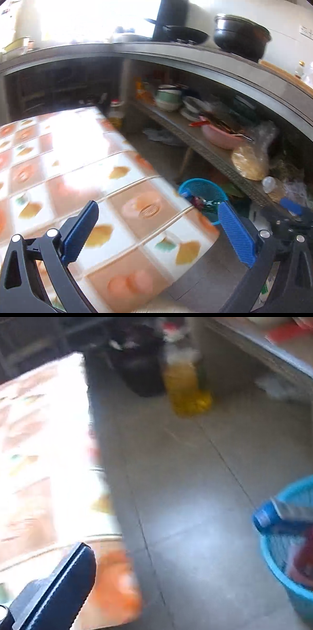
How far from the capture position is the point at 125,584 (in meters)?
0.209

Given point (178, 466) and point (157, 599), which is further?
point (178, 466)

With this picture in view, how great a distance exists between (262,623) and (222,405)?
831mm

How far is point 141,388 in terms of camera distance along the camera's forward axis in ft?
4.497

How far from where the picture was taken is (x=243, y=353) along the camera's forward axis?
112.4 cm

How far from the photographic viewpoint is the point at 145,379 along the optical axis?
132.5 cm

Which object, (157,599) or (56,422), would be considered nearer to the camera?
(56,422)

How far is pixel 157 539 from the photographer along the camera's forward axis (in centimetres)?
81.8

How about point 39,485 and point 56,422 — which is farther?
point 56,422

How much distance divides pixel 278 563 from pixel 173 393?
0.843m

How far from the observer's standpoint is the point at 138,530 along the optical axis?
86.2 centimetres

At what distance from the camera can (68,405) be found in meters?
0.431

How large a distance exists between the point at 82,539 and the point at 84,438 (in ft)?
0.500

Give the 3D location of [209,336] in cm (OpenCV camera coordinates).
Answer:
(17.1, -48.3, 106.3)

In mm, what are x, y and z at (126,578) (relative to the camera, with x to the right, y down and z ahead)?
(-22, 71, 213)

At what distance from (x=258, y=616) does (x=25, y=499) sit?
0.508 metres

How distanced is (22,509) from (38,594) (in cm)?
20.7

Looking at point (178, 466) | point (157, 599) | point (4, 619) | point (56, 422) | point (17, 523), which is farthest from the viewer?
point (178, 466)

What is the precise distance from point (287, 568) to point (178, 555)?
0.310 metres

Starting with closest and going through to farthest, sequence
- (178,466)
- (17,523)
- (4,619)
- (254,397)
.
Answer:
1. (4,619)
2. (17,523)
3. (178,466)
4. (254,397)

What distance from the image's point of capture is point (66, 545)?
227 millimetres

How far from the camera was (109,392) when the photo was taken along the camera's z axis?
1.571 m

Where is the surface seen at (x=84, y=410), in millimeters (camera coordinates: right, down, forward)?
(-96, -80, 416)
